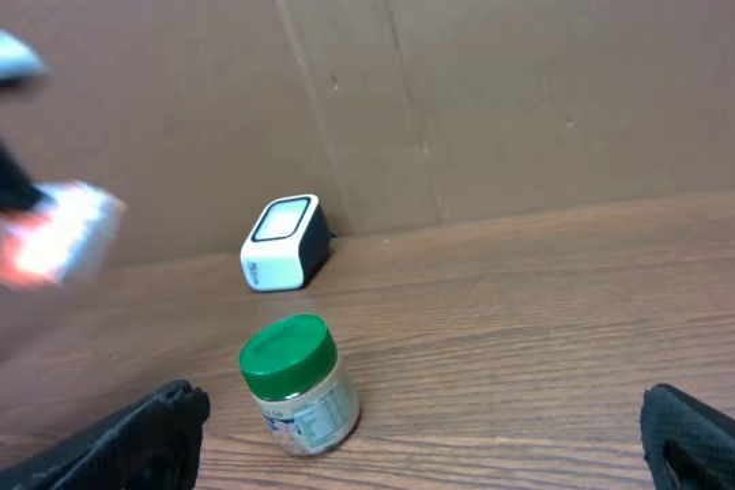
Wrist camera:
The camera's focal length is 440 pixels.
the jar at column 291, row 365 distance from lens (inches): 11.4
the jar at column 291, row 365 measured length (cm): 9.9
